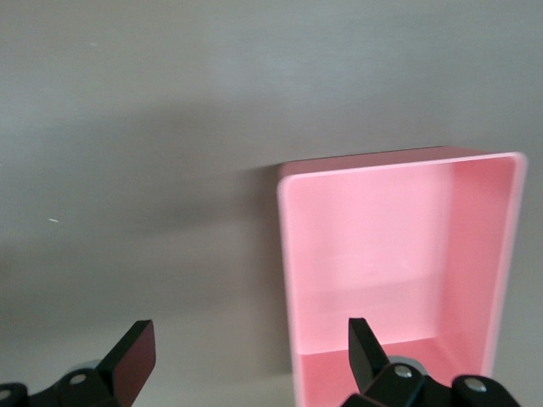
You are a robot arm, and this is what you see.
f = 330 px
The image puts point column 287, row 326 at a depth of 481 mm.
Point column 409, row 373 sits 101 mm from the camera.
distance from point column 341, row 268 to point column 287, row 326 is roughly 120 mm
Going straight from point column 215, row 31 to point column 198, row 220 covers 219 mm.
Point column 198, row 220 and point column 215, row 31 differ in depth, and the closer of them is point column 215, row 31.
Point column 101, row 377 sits 106 mm from the camera.
